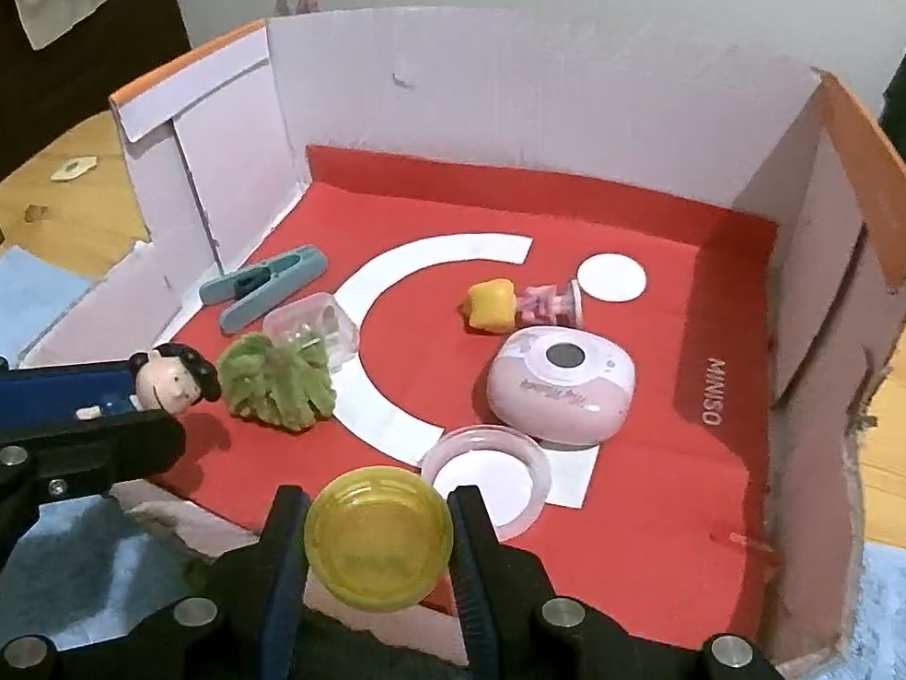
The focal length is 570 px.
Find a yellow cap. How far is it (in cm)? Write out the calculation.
Position in the image: (379, 550)
Opposite edges: (378, 465), (378, 612)
Span in pixels = 612 - 465 = 147 px
Physical span ≈ 3.2 cm
Distance = focal length * physical span / span in pixels = 570 * 3.2 / 147 = 12.4 cm
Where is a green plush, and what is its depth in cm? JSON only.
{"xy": [278, 389], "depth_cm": 19.8}
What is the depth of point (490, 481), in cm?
18.4
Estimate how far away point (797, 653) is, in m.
0.10
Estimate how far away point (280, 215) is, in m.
0.32
